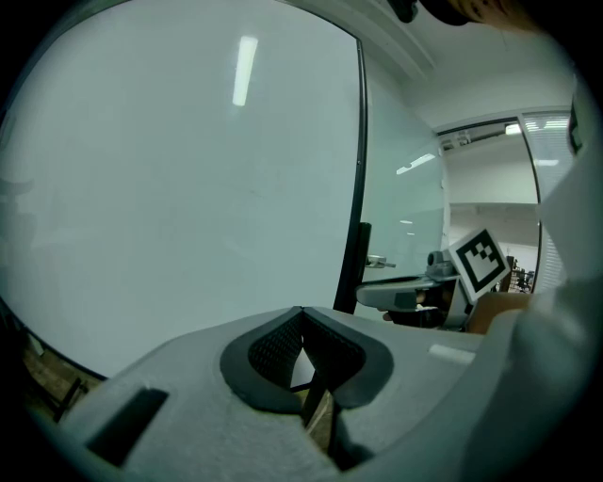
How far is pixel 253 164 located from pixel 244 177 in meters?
0.03

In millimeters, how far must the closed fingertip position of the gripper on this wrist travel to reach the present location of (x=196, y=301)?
241

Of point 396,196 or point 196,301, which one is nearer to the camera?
point 196,301

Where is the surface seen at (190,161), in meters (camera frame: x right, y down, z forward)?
(-0.188, -0.133, 0.186)

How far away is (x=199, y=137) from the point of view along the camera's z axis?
184 millimetres

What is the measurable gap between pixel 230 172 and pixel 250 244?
0.446 ft

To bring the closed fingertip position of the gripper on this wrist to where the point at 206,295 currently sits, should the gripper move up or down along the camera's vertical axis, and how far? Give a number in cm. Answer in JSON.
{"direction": "down", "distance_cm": 5.0}

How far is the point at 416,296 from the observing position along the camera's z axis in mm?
127

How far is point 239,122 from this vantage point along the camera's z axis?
213 mm

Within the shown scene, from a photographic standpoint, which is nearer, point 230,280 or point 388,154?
point 230,280

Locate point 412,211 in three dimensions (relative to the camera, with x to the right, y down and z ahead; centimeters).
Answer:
(76.3, -19.9, 83.7)

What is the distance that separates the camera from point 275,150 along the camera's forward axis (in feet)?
0.84

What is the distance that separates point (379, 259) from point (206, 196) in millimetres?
872

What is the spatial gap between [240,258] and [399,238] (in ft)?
3.12

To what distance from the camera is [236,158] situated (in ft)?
0.74

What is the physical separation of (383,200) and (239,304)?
0.96 meters

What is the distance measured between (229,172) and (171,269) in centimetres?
19.8

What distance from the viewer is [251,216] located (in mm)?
253

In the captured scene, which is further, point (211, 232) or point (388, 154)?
point (388, 154)

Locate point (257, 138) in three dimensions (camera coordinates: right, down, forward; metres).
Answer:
(-0.087, -0.197, 0.236)

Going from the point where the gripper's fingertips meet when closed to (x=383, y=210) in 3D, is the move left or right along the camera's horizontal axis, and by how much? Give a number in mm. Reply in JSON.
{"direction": "right", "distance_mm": 517}

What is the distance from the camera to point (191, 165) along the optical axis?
0.616 feet

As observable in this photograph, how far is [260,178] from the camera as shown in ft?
0.83

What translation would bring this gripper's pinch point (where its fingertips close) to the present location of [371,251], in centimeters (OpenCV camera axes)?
(41.5, 2.0, 70.7)

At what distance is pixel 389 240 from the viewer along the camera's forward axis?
2.731 feet
